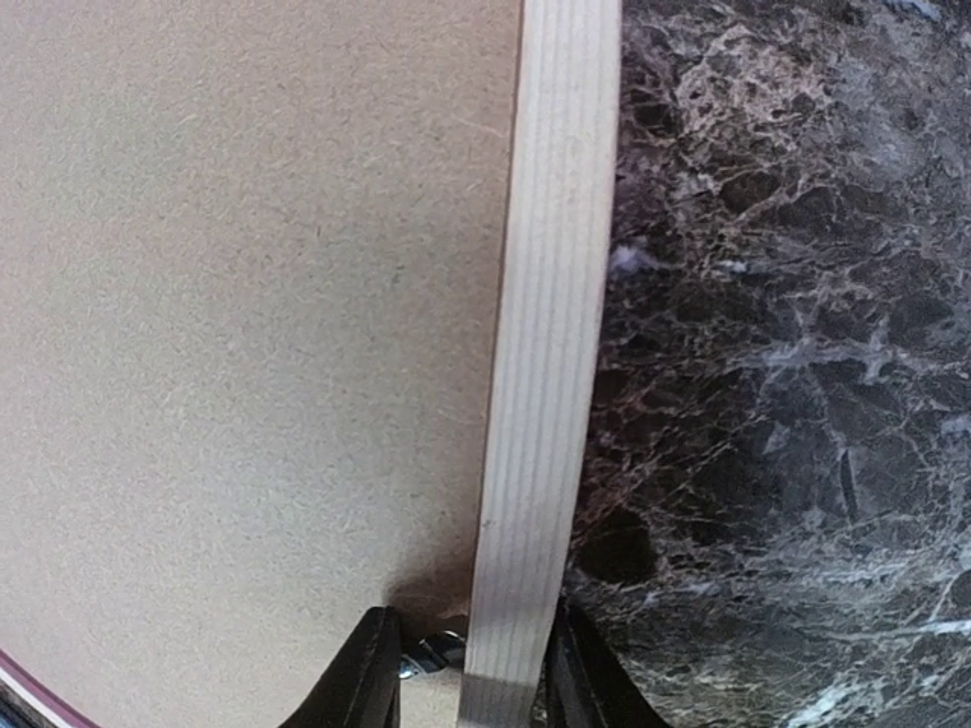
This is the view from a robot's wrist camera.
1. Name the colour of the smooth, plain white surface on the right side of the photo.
It's dark and veined, not plain white.
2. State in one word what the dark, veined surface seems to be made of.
Marble
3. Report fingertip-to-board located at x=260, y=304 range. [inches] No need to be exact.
3 inches
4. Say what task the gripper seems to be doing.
Gripping a pale, ridged strip
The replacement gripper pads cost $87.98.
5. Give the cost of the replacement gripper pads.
The replacement gripper pads cost $87.98.
